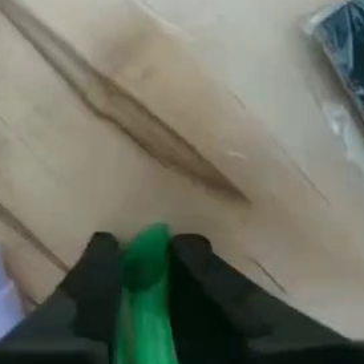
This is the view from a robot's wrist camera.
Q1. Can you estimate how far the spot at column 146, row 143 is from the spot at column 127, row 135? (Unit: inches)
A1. 0.2 in.

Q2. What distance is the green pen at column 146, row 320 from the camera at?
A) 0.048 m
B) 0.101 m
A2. B) 0.101 m

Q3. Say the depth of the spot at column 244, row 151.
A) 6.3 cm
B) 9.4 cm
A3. B) 9.4 cm

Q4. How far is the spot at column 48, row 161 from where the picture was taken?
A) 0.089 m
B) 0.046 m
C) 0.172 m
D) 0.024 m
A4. A) 0.089 m

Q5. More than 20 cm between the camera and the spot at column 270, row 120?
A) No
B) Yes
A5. A) No

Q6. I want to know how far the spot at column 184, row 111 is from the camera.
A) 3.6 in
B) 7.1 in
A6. A) 3.6 in

